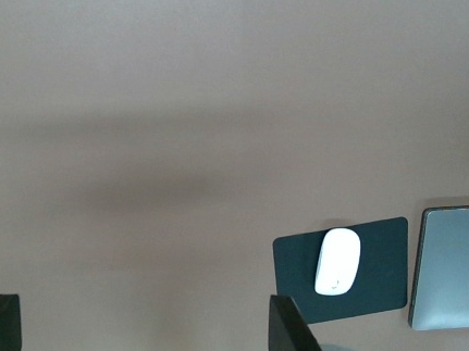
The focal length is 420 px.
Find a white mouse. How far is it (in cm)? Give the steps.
Pixel: (338, 258)
Endpoints: (318, 258), (357, 265)
Apparent size = sqrt((357 - 318)**2 + (265 - 258)**2) = 40 px
Actual size ~ 6.0 cm
Depth = focal length * actual size / apparent size = 420 * 6.0 / 40 = 63.0 cm
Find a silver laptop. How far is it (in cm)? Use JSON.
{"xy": [465, 287], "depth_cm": 65.8}
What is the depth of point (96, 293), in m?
0.639
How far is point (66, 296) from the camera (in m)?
0.638
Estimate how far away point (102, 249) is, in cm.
61.9
